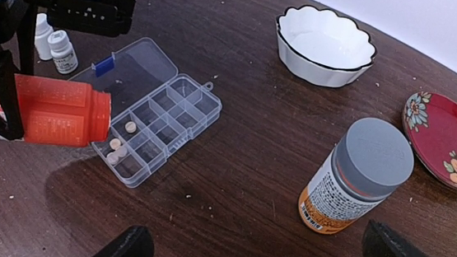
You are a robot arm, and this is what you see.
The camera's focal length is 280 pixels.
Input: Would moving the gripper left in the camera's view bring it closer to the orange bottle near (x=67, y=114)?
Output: Yes
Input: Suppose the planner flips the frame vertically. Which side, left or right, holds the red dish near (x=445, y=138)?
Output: Right
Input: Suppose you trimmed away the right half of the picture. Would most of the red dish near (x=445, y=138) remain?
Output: No
